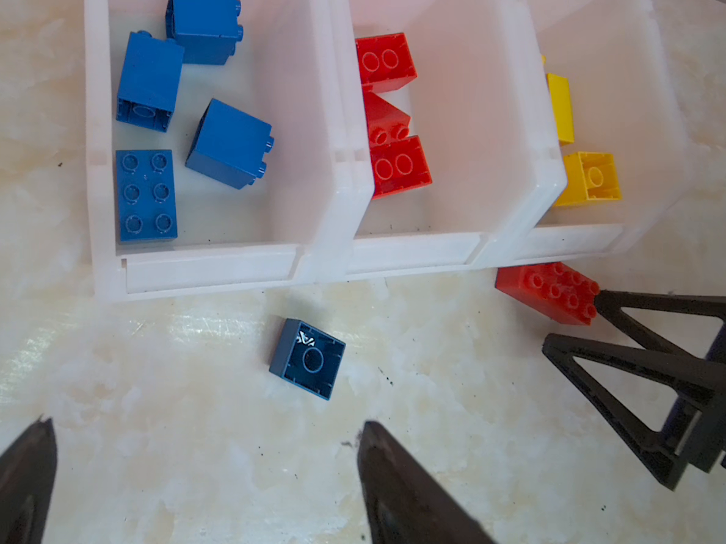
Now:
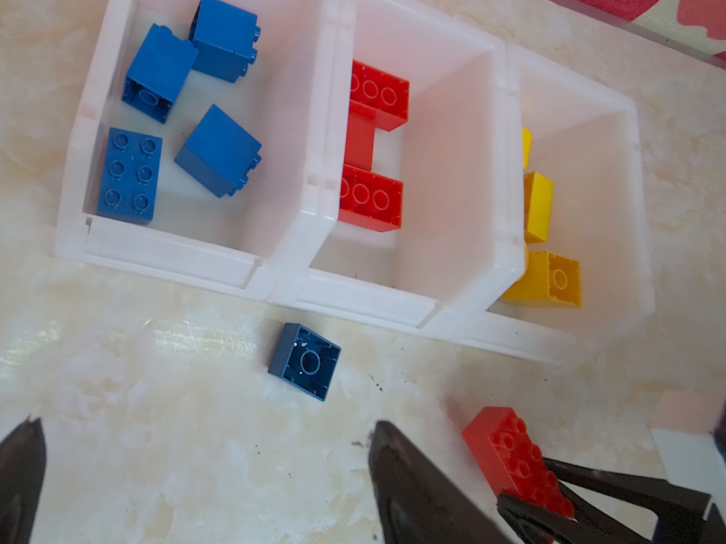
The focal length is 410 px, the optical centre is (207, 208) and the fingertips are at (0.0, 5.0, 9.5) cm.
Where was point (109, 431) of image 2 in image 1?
[104, 439]
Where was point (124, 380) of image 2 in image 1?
[118, 386]
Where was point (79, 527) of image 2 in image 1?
[76, 537]
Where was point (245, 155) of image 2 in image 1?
[258, 142]
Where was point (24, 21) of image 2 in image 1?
out of view
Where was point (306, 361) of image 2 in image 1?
[309, 359]
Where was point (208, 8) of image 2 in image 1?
out of view
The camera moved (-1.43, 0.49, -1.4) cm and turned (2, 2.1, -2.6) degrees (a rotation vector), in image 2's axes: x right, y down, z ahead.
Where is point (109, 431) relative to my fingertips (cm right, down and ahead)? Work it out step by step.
Same point in image 1: (104, 439)
Lens distortion: small
Corrected for the turn = (104, 439) rotated by (-2, -2.1, 2.6) degrees = (74, 455)
Disparity in x = 74 - 109 = -35 px
Pixels from centre = 74 - 207 = -133 px
Depth = (focal length * move right - pixels from centre * move ahead) / disparity = (410 * (-1.43) - (-133) * (-1.4)) / (-35) = (-586.3 - 186.2) / (-35) = -772.5 / (-35) = 22.1 cm
Right of the camera ~ -5.3 cm
Down from the camera ~ 11.3 cm
Offset = (right, down, depth) - fingertips = (-5.3, 11.3, 22.1) - (0.0, 5.0, 9.5) = (-5.3, 6.3, 12.6) cm
Between the fingers? no
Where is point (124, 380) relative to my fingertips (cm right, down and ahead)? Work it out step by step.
Same point in image 1: (118, 386)
Lens distortion: small
Corrected for the turn = (118, 386) rotated by (-2, -2.1, 2.6) degrees = (92, 400)
Disparity in x = 92 - 124 = -32 px
Pixels from centre = 92 - 207 = -115 px
Depth = (focal length * move right - pixels from centre * move ahead) / disparity = (410 * (-1.43) - (-115) * (-1.4)) / (-32) = (-586.3 - 161) / (-32) = -747.3 / (-32) = 23.4 cm
Right of the camera ~ -4.7 cm
Down from the camera ~ 9.2 cm
Offset = (right, down, depth) - fingertips = (-4.7, 9.2, 23.4) - (0.0, 5.0, 9.5) = (-4.7, 4.2, 13.9) cm
Between the fingers? no
